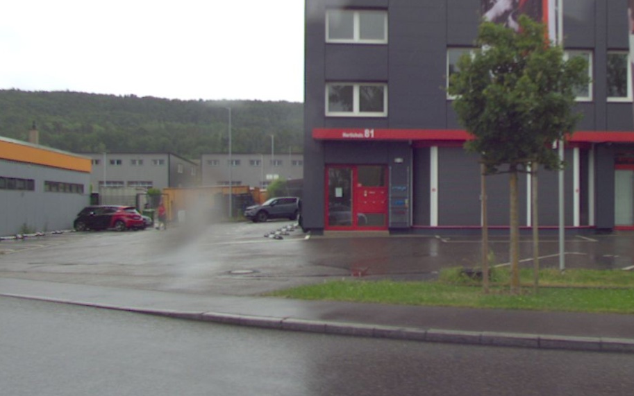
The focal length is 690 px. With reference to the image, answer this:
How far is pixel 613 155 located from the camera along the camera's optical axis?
23446mm

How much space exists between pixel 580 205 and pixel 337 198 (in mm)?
10192

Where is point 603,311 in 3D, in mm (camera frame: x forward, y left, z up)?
(7714, -3308, -1277)

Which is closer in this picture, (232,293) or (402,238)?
(232,293)

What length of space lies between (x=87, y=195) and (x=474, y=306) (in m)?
43.8

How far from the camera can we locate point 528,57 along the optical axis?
944cm

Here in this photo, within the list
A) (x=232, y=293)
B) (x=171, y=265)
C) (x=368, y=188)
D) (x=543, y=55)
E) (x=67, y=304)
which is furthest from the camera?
(x=368, y=188)

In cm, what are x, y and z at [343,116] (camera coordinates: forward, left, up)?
(2416, -97, 276)

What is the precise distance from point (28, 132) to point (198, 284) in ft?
101

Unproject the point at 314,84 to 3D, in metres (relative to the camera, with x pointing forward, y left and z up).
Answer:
(23.93, 0.05, 3.79)

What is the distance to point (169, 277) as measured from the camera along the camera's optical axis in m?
14.5

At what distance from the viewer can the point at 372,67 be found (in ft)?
78.2

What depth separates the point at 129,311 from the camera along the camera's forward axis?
9.63m

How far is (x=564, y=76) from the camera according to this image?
9.45 meters

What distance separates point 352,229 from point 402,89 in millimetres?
6754

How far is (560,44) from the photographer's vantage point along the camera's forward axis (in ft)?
31.2

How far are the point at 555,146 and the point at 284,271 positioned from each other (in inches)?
284

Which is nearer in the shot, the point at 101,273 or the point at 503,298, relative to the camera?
the point at 503,298

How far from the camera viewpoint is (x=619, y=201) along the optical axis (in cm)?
2389

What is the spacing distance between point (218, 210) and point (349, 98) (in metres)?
26.2

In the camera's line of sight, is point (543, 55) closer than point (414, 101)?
Yes

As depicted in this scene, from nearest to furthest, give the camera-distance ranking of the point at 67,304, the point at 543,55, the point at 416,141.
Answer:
1. the point at 543,55
2. the point at 67,304
3. the point at 416,141

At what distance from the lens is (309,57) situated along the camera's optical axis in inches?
943
